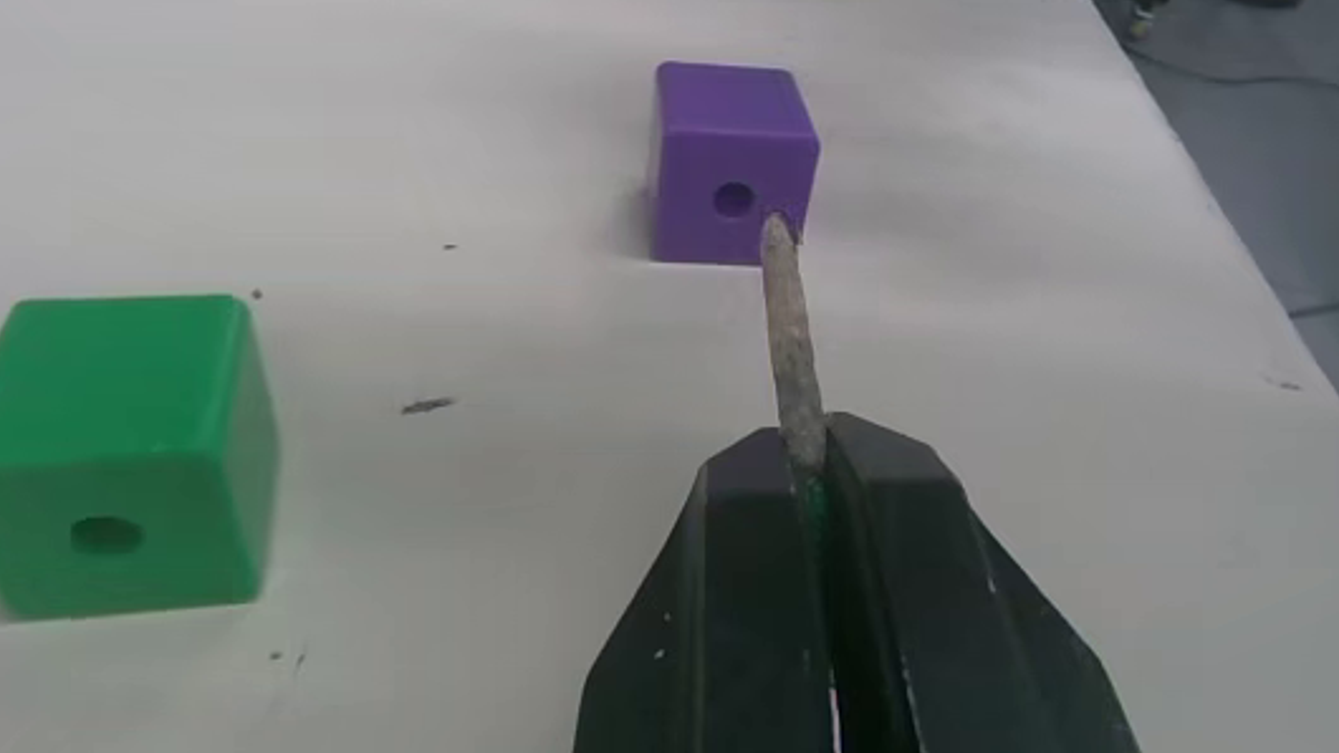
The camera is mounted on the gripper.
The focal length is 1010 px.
Operator: Moving the purple block seen at column 736, row 168 so it sits at the green block seen at column 104, row 451: farther from the camera, or closer to the camera?
[A] closer [B] farther
Robot: A
Operator: Quick check: is the purple block seen at column 736, row 168 too wide for fingers that open to 0.5 inches?
[A] No [B] Yes
Robot: B
Operator: Toward which side of the frame must the purple block seen at column 736, row 168 be moved to get to the green block seen at column 104, row 451? Choose left or right.
[A] right [B] left
Robot: B
Operator: Toward the purple block seen at column 736, row 168, does the green block seen at column 104, row 451 need to move up or down in the image?
[A] up [B] down
Robot: A
